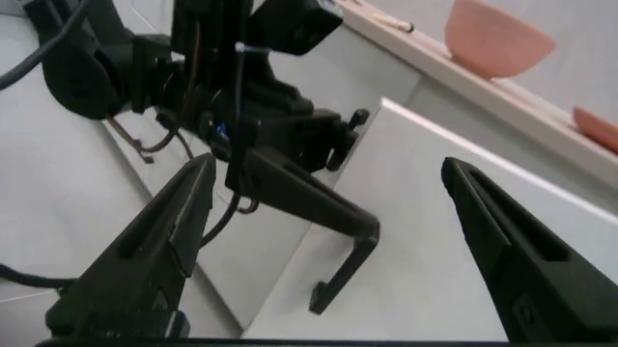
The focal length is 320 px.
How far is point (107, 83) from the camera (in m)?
0.236
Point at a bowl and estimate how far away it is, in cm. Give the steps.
Position in the image: (498, 46)
Endpoints: (448, 21), (533, 65)
Apparent size = √((533 - 448)² + (65 - 21)²) = 96 px
Actual size ≈ 12.7 cm
Distance from the camera = focal length · actual size / apparent size = 320 · 12.7 / 96 = 42.3 cm
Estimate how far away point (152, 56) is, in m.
0.234
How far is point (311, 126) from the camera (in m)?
0.217
